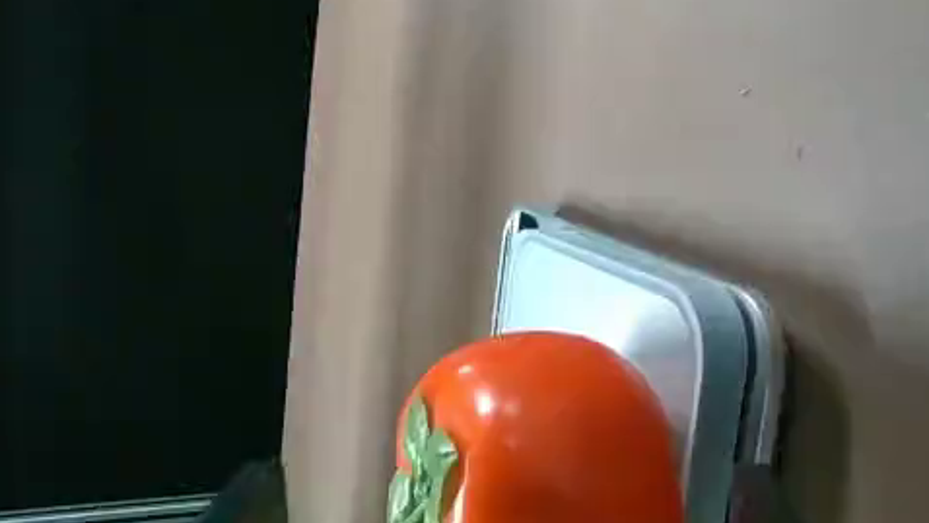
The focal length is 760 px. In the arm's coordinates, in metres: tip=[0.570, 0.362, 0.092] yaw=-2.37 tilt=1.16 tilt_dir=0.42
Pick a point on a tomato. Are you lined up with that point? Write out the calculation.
Tomato: pixel (539, 500)
Going straight down, the gripper lands at: (568, 465)
Offset right in the picture ~ -0.003 m
Offset up in the picture ~ -0.007 m
Picture right, in the arm's axes = (cos(yaw), sin(yaw)) = (cos(-2.37), sin(-2.37)) = (-0.717, -0.697)
Picture up, in the arm's axes = (-sin(yaw), cos(yaw)) = (0.697, -0.717)
Move = offset right * picture right + offset up * picture up = -0.003 * (-0.717, -0.697) + (-0.007) * (0.697, -0.717) = (-0.003, 0.007) m
Goal = tip + move = (0.570, 0.362) + (-0.003, 0.007) = (0.567, 0.369) m
Distance to move = sqrt((-0.003)**2 + 0.007**2) = 0.008 m
Lined up (within 0.02 m)? 0.008 < 0.02, so yes
